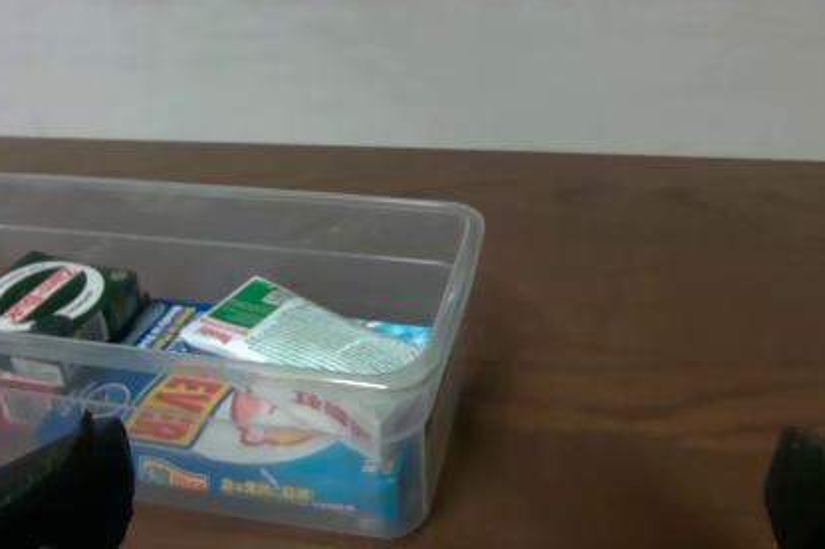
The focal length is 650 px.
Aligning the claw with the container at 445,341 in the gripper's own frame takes 0.2 centimetres left and 6.2 centimetres down.
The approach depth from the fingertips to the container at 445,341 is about 12.8 centimetres.
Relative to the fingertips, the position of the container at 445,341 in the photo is higher.
